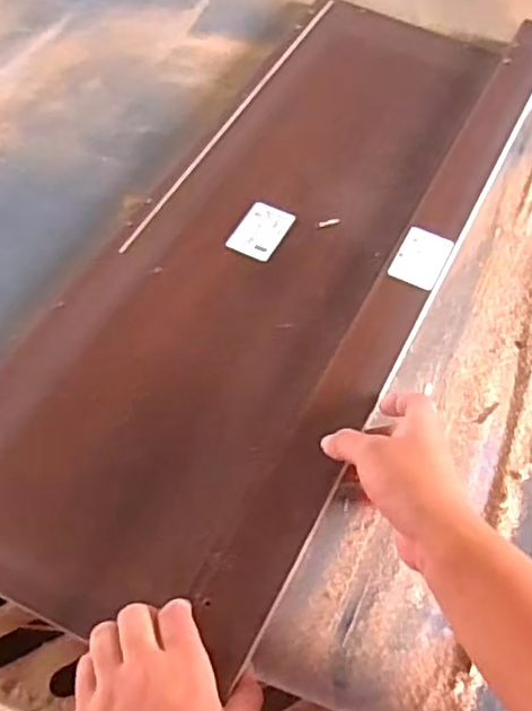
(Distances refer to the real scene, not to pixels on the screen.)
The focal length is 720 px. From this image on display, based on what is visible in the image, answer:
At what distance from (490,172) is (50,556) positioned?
1.712 feet

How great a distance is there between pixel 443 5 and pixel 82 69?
0.445 m

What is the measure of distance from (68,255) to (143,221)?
7.5 cm

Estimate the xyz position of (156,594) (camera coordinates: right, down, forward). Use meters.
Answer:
(-0.074, 0.164, 0.495)

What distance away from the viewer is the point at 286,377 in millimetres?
581

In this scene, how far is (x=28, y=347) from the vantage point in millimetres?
624

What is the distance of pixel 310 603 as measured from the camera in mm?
510

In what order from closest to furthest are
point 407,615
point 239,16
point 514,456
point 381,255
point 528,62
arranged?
point 407,615 → point 514,456 → point 381,255 → point 528,62 → point 239,16

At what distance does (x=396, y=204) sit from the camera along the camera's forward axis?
2.220 feet

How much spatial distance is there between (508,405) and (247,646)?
0.292 meters

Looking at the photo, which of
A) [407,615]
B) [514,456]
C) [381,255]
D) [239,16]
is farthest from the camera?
[239,16]

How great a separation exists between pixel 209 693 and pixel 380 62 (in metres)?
0.654

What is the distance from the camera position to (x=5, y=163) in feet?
2.495

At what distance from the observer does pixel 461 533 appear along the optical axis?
394 mm

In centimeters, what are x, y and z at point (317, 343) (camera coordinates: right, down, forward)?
(4.4, -0.9, 59.4)

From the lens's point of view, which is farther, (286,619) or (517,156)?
(517,156)

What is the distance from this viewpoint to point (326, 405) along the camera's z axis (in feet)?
1.831

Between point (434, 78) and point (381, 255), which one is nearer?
point (381, 255)

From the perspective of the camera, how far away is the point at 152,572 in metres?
0.508

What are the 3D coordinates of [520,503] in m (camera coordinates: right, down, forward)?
(0.200, 0.117, 0.541)

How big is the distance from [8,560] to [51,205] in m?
0.357

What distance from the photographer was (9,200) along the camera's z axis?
28.82 inches

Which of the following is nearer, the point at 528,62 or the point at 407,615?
the point at 407,615
